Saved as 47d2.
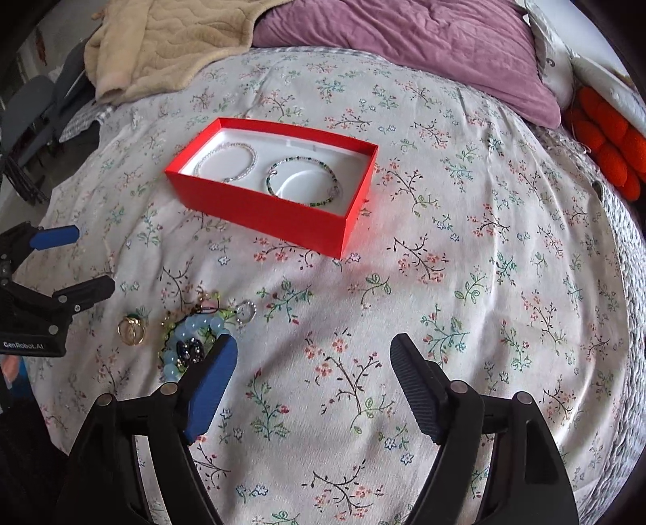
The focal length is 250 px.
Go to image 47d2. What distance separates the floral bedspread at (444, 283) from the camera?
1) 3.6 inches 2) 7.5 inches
2)
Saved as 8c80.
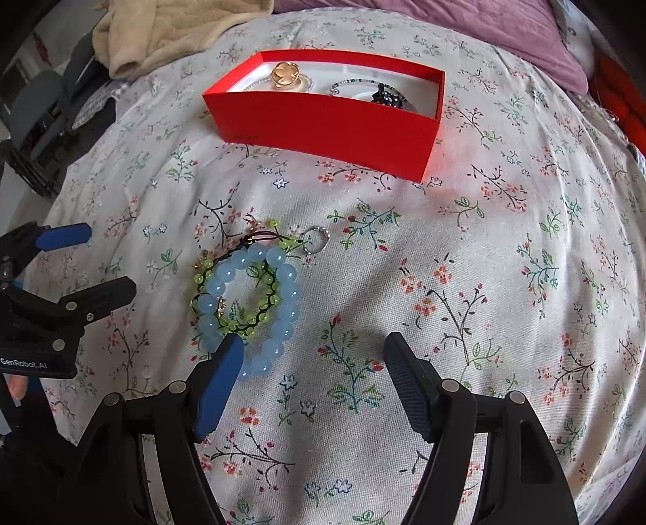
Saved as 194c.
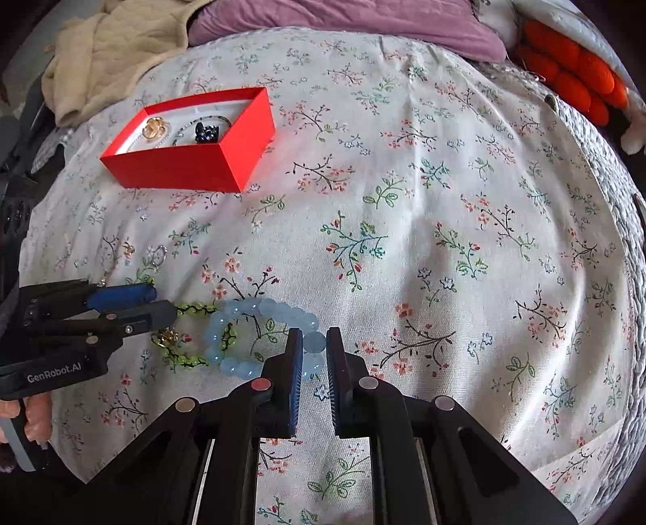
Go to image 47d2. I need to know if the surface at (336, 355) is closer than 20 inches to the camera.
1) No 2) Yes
2)
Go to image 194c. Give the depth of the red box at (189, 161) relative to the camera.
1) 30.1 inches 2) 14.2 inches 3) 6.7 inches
3)
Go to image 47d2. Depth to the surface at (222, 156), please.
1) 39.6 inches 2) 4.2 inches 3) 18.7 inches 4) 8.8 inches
4)
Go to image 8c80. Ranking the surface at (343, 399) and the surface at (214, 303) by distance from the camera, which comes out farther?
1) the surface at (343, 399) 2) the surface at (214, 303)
2)
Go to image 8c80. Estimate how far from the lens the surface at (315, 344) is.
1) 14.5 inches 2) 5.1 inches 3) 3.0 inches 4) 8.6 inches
2)
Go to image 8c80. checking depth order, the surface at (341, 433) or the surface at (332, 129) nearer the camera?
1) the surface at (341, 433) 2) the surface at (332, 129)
1)
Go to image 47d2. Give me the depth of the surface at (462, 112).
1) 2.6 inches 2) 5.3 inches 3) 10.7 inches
3)
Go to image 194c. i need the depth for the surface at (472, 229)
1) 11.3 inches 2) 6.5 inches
2)
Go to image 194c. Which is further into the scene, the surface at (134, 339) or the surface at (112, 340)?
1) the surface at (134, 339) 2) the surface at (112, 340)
1)
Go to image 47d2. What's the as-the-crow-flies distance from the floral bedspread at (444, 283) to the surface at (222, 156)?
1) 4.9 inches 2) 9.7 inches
2)
